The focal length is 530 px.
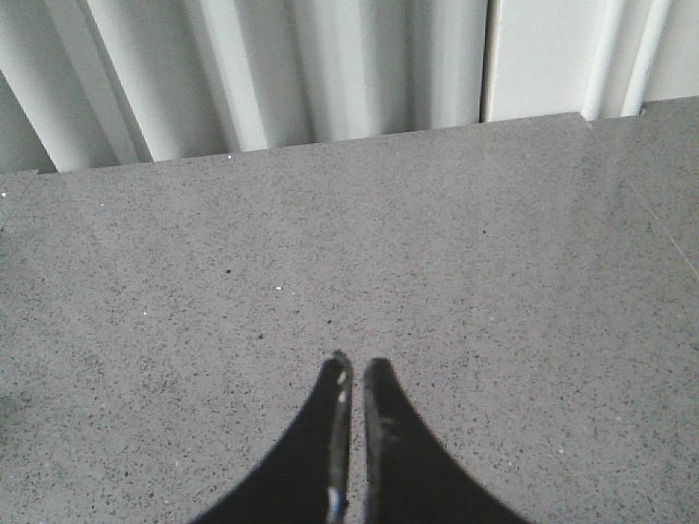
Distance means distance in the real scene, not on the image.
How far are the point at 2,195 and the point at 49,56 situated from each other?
0.583ft

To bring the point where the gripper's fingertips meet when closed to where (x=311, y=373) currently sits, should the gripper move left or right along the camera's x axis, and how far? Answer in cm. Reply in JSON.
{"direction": "left", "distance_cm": 3.4}

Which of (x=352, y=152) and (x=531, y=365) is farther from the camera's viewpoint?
(x=352, y=152)

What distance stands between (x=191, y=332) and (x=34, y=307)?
164 millimetres

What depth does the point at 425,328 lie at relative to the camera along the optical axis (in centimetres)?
44.7

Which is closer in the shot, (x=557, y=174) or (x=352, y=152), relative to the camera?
(x=557, y=174)

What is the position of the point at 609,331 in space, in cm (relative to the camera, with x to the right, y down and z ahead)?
(20.3, 6.4, 42.7)

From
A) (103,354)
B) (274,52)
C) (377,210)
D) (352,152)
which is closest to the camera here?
(103,354)

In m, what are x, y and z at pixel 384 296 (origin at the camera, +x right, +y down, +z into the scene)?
(0.028, 0.041, 0.477)

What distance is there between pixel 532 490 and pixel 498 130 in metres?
0.431

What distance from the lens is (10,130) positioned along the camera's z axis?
64.5 centimetres

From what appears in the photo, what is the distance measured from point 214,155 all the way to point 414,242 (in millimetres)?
298

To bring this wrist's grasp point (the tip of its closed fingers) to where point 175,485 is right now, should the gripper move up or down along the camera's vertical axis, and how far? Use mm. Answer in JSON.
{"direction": "down", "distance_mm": 130}

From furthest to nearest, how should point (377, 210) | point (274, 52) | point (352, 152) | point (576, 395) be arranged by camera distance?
1. point (352, 152)
2. point (274, 52)
3. point (377, 210)
4. point (576, 395)

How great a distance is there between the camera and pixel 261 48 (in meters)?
0.599

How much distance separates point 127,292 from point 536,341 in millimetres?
372

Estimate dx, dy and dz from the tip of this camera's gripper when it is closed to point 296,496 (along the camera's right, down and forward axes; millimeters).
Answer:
(-8, -2, -51)

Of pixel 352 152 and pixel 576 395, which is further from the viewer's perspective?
pixel 352 152

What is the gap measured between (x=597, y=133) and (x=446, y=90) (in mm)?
182

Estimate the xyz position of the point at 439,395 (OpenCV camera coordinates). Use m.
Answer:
(0.064, 0.109, 0.401)

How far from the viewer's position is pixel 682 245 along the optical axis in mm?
488

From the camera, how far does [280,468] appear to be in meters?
0.073

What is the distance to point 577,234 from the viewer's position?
509mm

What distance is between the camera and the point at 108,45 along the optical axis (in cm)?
58.9

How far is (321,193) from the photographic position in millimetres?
595

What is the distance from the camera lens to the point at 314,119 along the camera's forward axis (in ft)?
2.239

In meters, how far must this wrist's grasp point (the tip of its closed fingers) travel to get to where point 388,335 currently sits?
0.331
